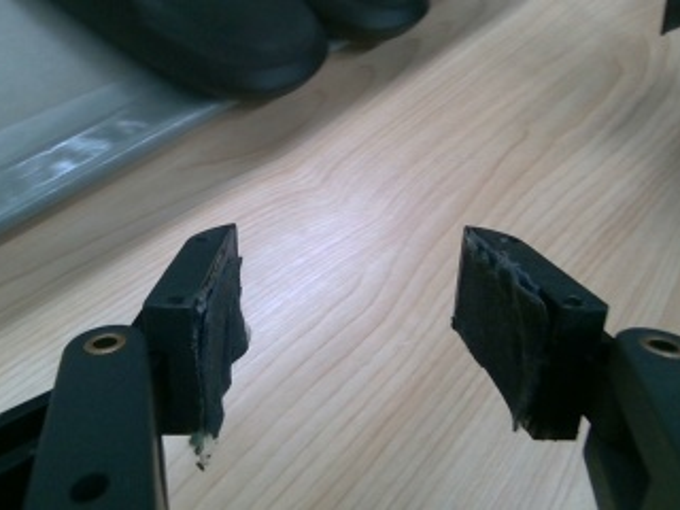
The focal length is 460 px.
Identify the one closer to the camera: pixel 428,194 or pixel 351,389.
pixel 351,389
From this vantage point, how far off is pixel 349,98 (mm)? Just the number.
268
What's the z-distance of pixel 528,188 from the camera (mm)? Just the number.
272
